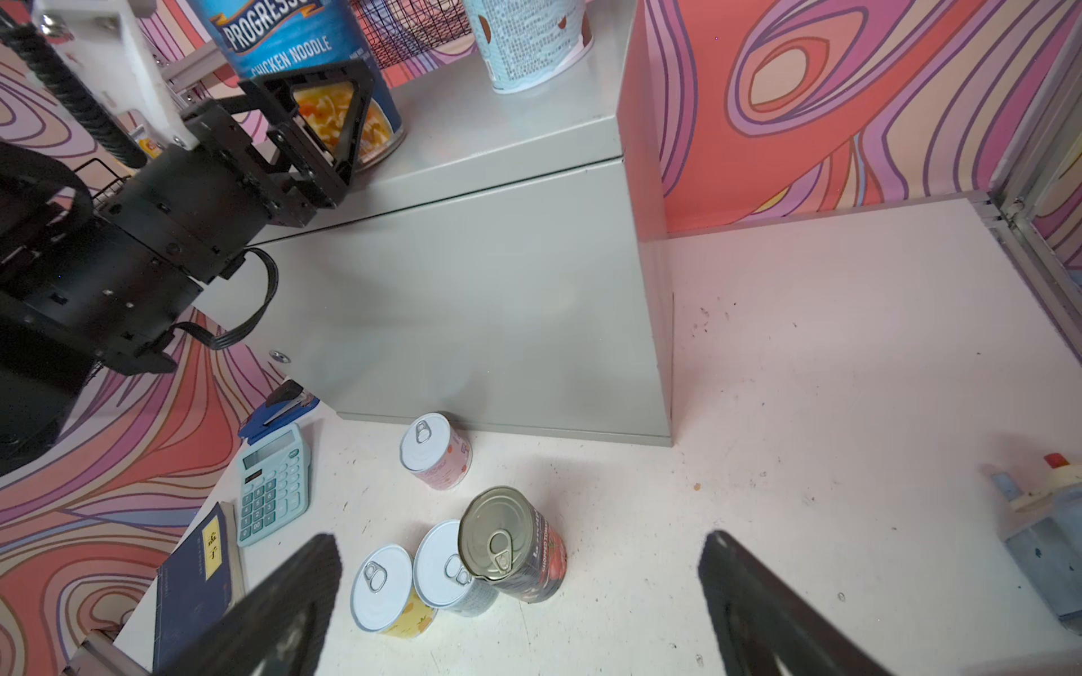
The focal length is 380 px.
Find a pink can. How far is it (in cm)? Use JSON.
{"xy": [434, 449], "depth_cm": 47.3}
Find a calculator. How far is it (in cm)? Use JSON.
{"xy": [275, 461], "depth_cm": 61.8}
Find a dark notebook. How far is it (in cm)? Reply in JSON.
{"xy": [200, 578], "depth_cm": 55.0}
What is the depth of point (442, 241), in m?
0.274
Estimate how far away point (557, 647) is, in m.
0.359
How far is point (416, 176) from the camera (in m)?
0.236
